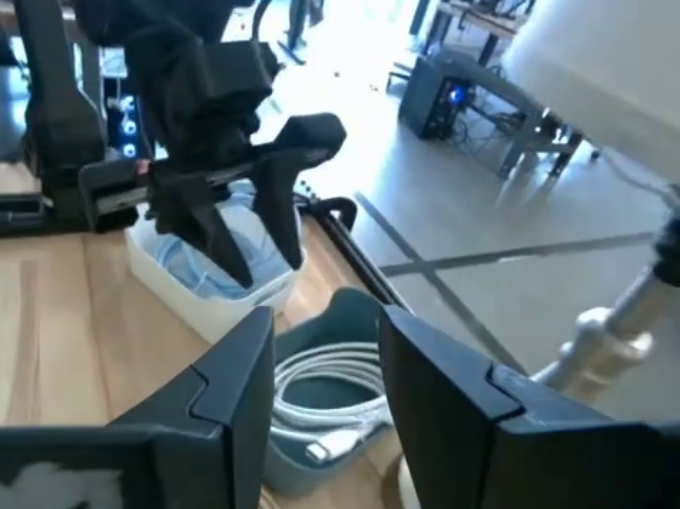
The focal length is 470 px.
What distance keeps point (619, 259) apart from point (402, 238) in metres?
1.370

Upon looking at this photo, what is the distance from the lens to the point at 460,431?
7.5 cm

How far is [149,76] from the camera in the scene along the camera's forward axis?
30.2 cm

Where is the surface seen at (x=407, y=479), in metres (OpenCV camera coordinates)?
(0.057, 0.193, 0.407)

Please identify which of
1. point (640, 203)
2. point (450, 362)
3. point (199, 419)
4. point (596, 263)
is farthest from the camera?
point (640, 203)

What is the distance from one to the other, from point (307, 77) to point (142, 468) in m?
4.427

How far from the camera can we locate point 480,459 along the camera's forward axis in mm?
70

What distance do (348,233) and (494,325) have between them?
5.057 ft

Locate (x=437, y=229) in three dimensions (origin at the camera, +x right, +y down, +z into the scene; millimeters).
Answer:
(525, -139, 2633)

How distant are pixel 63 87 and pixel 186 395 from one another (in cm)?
55.0

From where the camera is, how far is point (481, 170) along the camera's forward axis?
11.382ft

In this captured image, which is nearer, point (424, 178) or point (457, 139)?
point (424, 178)

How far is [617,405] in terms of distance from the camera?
1885mm

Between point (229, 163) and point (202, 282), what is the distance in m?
0.245

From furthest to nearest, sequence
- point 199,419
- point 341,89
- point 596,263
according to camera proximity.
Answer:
point 341,89, point 596,263, point 199,419

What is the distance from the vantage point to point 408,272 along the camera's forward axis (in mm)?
2234

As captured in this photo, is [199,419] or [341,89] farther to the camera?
[341,89]

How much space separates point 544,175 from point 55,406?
12.656ft

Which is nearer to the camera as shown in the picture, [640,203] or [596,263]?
[596,263]

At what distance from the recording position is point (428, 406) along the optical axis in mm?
87

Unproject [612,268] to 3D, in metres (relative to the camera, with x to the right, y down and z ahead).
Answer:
(1.514, 0.075, 2.765)

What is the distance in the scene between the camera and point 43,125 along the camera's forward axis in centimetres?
47.9

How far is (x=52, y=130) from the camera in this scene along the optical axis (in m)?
0.483
